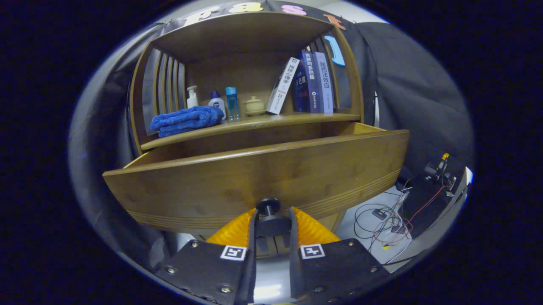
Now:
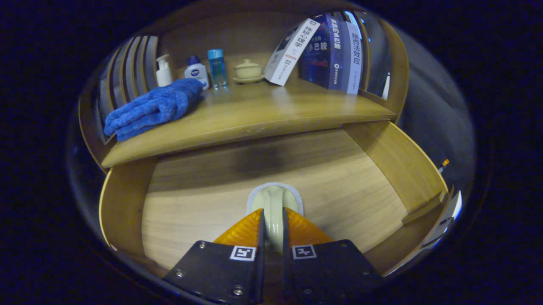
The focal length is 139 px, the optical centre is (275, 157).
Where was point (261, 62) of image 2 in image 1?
[264, 98]
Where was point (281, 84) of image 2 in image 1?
[277, 113]
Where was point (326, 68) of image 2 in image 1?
[307, 97]
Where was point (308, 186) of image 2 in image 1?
hidden
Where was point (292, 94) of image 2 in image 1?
[283, 115]
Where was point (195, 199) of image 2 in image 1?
hidden
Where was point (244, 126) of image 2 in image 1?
[251, 124]
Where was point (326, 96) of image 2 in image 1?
[305, 114]
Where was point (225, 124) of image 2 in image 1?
[241, 124]
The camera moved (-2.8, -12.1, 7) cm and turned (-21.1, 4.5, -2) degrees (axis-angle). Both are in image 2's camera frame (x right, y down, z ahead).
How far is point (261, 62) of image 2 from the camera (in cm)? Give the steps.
In image 1: (264, 98)
Lens distortion: too large to triangulate
Estimated depth ≈ 33.1 cm
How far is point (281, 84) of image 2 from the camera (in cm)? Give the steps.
In image 1: (277, 113)
Lens distortion: too large to triangulate
Estimated depth ≈ 26.4 cm
